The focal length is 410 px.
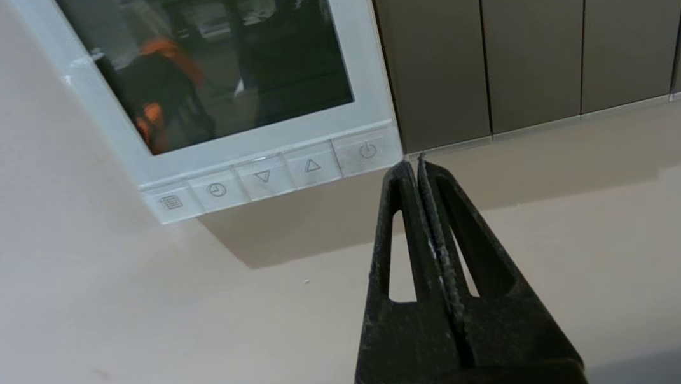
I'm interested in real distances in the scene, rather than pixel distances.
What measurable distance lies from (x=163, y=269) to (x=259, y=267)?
40 millimetres

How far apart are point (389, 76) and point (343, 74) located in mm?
15

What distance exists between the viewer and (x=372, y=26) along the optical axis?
110mm

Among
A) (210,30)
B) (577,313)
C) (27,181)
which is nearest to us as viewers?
(210,30)

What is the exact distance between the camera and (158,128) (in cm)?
12.3

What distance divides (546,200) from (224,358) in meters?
0.17

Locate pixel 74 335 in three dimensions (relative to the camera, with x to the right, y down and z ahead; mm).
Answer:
(-124, 67, 196)

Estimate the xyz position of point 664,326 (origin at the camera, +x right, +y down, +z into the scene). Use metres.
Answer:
(0.180, 0.074, 0.214)

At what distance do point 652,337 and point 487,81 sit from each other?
19.9 centimetres

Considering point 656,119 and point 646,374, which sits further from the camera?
point 646,374

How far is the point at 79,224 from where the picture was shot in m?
0.16

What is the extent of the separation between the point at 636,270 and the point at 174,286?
0.22m

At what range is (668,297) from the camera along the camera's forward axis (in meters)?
0.20

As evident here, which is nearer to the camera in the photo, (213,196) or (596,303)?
(213,196)

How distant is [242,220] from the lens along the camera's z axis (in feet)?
0.54

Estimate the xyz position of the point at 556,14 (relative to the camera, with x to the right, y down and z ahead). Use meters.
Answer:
(0.062, -0.051, 0.114)

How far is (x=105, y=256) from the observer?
0.560 ft

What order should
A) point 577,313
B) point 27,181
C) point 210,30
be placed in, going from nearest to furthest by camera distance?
point 210,30
point 27,181
point 577,313

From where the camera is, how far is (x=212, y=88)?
0.385 ft

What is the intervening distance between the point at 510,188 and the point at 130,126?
5.37 inches

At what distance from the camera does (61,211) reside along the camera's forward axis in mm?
157

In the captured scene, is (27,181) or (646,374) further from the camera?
(646,374)

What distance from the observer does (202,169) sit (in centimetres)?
13.1
